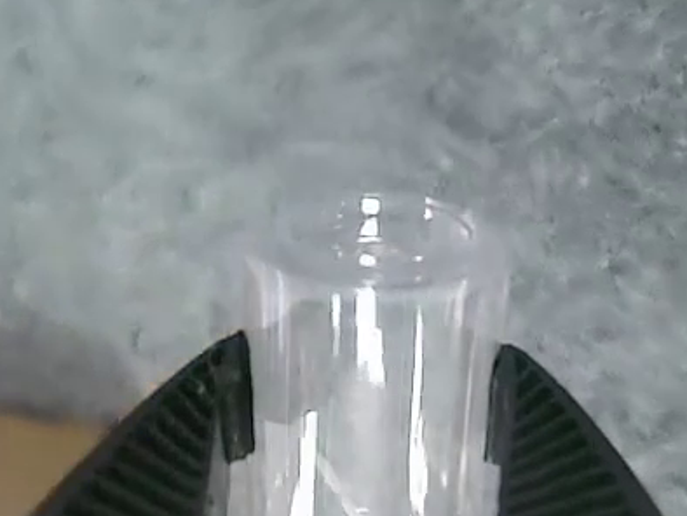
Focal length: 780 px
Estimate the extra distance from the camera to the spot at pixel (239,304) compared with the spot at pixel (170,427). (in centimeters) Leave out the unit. 12.4
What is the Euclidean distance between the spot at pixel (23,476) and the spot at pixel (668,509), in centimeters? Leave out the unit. 18.8
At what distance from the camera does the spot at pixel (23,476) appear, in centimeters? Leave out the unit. 24.4
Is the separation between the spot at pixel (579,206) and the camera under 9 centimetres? No.
